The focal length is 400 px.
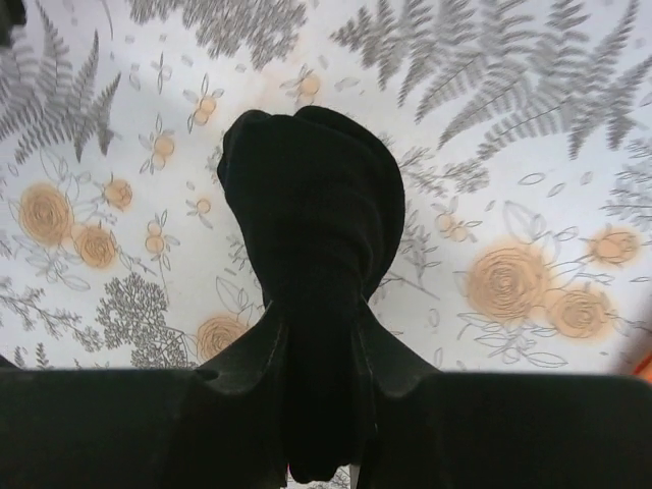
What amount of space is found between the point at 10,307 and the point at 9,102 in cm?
13.8

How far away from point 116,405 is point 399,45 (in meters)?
0.219

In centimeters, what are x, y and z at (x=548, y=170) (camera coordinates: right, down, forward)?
(11.5, -4.1, 20.5)

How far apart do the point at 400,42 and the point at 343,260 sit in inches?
6.16

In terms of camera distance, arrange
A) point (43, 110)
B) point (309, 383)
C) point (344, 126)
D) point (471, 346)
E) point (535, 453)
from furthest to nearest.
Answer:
point (43, 110) > point (471, 346) > point (344, 126) > point (309, 383) > point (535, 453)

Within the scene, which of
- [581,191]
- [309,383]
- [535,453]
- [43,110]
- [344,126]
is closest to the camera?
[535,453]

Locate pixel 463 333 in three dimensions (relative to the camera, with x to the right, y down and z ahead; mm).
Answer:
(78, 48, 227)

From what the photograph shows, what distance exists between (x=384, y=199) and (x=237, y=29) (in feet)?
0.532

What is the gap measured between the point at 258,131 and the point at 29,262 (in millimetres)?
249

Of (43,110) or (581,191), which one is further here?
(43,110)

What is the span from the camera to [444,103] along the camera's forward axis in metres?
0.209

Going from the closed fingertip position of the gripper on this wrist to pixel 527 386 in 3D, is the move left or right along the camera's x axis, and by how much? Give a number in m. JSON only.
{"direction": "right", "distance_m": 0.018}

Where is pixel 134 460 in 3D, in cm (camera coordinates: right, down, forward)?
(-1.6, 1.8, 3.3)

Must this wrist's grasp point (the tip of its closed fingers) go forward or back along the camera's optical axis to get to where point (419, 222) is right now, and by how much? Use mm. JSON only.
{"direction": "forward", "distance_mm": 72}

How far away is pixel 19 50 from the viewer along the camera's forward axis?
24.5cm

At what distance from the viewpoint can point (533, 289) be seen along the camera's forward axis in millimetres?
216

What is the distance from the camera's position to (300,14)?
0.701 feet

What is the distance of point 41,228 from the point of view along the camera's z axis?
0.263m

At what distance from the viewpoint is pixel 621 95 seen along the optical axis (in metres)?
0.194

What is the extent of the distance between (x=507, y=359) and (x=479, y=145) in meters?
0.120

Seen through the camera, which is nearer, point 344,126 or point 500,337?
point 344,126

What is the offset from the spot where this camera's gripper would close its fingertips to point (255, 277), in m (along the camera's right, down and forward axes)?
(-0.042, -0.002, 0.094)

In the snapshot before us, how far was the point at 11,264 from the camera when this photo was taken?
27.2 cm

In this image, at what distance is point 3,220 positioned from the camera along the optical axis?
26.7cm

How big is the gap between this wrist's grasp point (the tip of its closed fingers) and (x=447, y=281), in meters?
0.102

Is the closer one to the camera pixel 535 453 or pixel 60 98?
pixel 535 453

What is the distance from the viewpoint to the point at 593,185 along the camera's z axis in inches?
7.99
